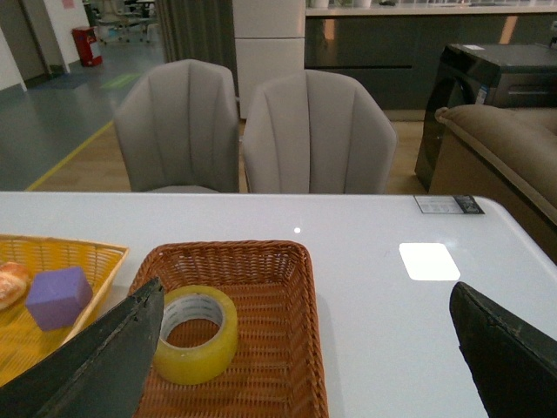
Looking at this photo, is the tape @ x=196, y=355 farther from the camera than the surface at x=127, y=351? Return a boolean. True
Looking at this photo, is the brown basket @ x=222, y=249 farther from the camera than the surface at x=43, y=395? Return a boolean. True
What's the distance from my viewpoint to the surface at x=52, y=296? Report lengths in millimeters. 460 mm
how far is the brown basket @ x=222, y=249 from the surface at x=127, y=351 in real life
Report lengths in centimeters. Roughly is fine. 47 cm
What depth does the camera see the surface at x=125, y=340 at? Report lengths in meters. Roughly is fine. 0.08 m
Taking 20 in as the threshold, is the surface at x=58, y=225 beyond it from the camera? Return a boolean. True
